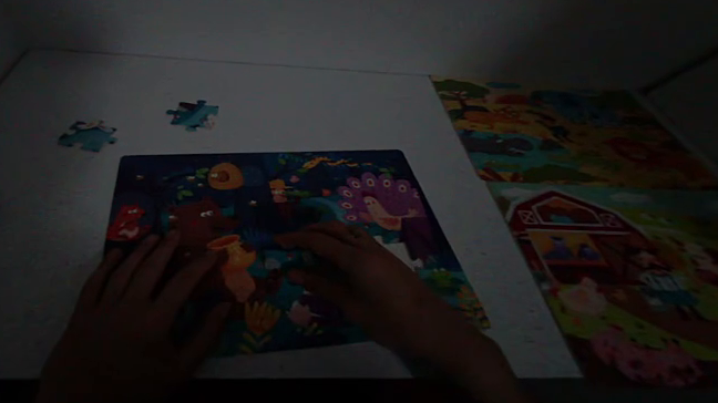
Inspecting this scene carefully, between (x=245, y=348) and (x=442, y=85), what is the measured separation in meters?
0.492

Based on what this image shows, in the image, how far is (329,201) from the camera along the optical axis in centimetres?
35.5

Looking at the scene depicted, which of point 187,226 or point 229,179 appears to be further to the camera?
point 229,179

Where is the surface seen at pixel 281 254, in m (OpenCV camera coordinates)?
(-0.068, 0.060, 0.303)

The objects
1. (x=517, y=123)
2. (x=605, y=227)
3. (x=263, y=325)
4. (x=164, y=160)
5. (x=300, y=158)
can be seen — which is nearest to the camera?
(x=263, y=325)

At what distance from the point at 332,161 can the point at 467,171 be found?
6.13 inches

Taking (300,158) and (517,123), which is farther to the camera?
(517,123)

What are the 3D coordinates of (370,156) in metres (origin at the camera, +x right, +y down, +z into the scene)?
(0.011, -0.068, 0.405)

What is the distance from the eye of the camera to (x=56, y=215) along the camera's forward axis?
0.849 feet

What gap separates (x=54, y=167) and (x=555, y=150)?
58.2cm

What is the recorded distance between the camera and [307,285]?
0.965 ft

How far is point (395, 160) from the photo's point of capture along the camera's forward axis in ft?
1.360

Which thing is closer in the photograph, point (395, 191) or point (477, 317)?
point (477, 317)

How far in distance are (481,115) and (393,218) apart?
0.257 metres

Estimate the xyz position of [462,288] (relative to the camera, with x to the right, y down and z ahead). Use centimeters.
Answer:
(8.1, 9.6, 35.5)

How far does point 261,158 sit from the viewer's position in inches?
13.97

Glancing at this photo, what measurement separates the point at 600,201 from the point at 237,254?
0.409 metres

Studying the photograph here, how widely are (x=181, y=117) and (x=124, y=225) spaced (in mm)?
176

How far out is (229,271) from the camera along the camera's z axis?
0.287 meters

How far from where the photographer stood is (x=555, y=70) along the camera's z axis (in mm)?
588

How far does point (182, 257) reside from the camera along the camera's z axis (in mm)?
275

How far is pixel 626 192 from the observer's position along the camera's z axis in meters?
0.501

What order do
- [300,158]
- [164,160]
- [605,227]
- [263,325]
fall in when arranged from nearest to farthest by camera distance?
[263,325] → [164,160] → [300,158] → [605,227]
